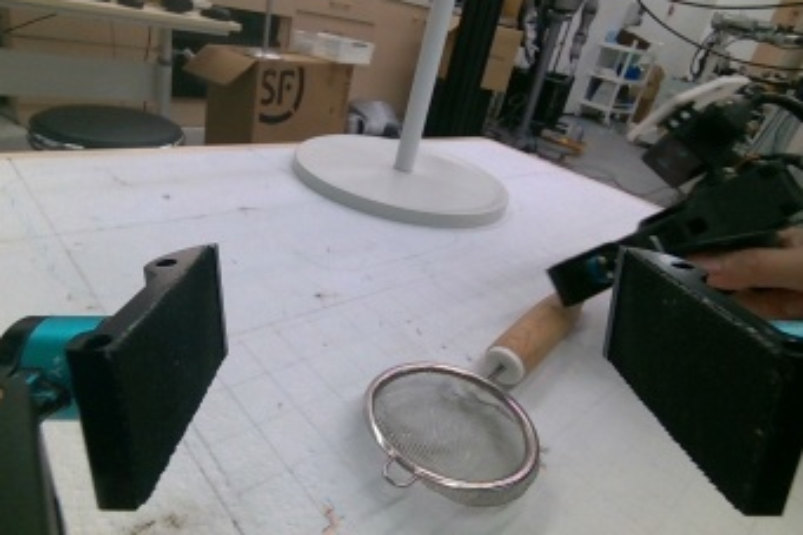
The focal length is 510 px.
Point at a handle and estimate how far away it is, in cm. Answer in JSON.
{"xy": [521, 347], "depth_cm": 25.1}
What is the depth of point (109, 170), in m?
0.392
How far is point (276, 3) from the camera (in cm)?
262.4
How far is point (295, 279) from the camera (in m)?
0.304
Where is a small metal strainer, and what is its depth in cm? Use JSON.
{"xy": [453, 427], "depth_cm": 22.0}
